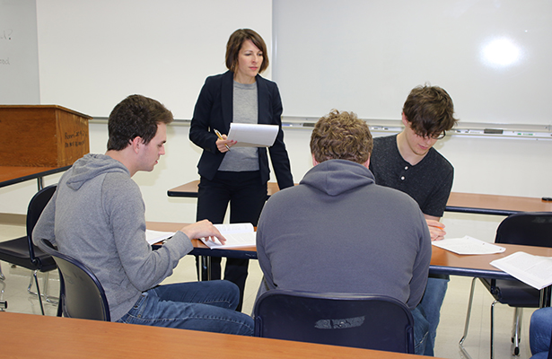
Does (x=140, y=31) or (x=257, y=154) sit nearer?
(x=257, y=154)

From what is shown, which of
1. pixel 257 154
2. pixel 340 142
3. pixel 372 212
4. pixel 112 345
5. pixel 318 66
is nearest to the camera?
pixel 112 345

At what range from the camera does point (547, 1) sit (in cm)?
313

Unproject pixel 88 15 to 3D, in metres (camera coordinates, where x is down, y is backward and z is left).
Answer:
(-1.60, -3.97, 1.84)

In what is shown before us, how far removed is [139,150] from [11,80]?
3700 mm

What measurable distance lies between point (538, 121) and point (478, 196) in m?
0.93

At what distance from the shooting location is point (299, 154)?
3801 millimetres

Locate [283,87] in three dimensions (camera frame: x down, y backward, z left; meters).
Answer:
(-0.84, -3.72, -0.07)

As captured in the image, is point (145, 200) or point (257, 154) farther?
point (145, 200)

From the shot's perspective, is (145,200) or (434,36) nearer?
(434,36)

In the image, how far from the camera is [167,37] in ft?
12.7

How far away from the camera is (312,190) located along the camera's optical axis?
3.50ft

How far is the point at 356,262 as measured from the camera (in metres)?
0.96

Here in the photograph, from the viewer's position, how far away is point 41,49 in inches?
160

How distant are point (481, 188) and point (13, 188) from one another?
15.4 feet

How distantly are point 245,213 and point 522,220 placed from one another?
1396mm

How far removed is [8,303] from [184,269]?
3.97 feet

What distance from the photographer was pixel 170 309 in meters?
1.33

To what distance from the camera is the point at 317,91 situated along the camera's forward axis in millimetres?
3645

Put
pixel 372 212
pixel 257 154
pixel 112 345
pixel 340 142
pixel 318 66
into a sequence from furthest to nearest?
pixel 318 66, pixel 257 154, pixel 340 142, pixel 372 212, pixel 112 345

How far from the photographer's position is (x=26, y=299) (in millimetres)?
2717

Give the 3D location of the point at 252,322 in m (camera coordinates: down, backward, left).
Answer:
(0.50, -1.42, 0.08)

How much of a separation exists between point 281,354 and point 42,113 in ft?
8.18
